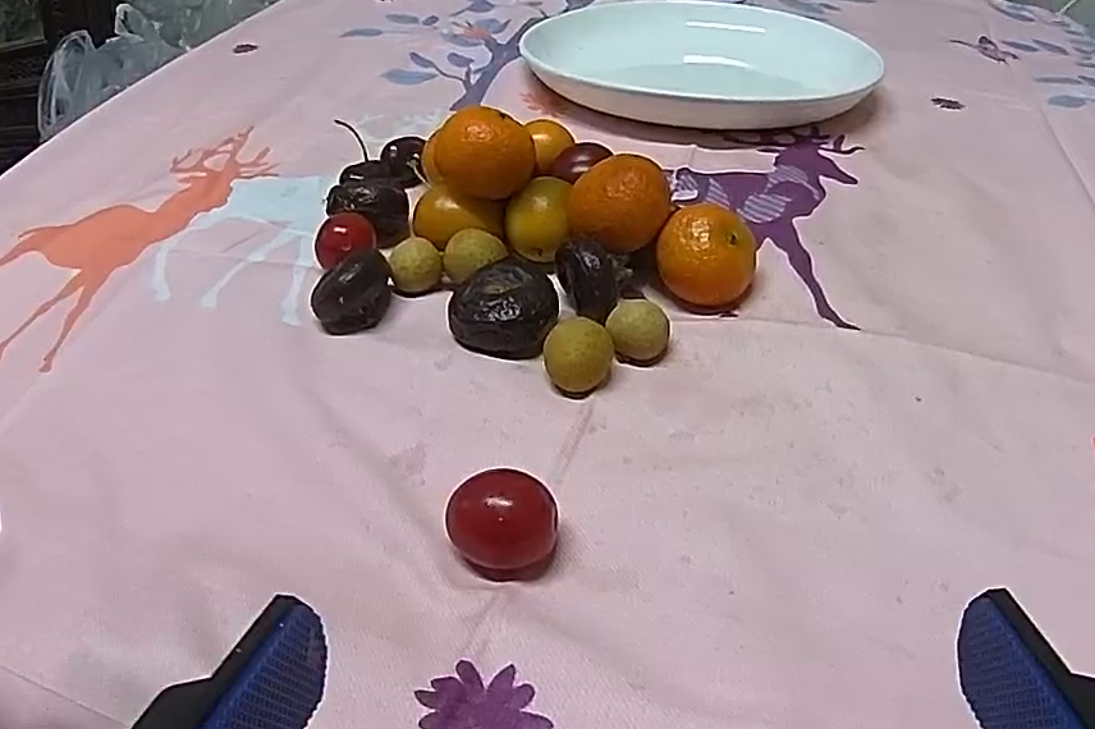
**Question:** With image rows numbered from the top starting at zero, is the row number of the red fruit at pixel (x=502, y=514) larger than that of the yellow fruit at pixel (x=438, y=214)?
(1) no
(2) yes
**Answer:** (2) yes

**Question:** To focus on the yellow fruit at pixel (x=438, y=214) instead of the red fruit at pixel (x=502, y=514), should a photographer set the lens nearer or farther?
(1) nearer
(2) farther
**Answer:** (2) farther

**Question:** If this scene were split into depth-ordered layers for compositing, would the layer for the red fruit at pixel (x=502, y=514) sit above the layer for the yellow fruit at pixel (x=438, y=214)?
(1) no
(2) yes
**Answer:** (2) yes

